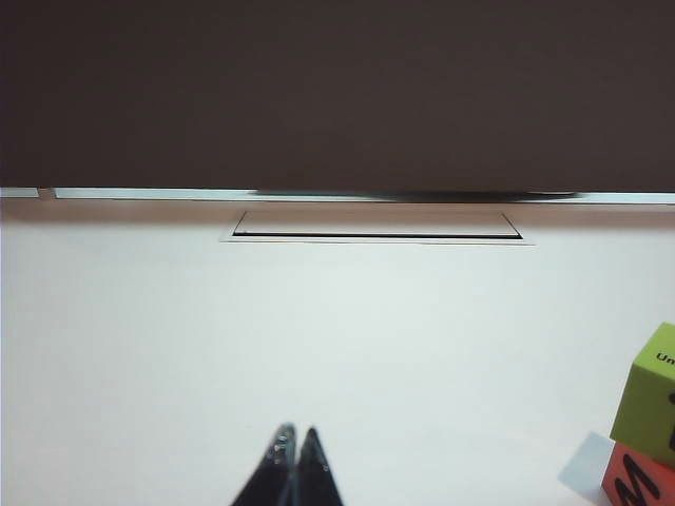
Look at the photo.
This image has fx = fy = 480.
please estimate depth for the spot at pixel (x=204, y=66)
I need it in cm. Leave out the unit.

64.8

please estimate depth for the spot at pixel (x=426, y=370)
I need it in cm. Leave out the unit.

38.4

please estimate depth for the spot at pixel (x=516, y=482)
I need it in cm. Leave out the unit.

29.0

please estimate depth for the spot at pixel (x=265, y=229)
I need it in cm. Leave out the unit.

65.0

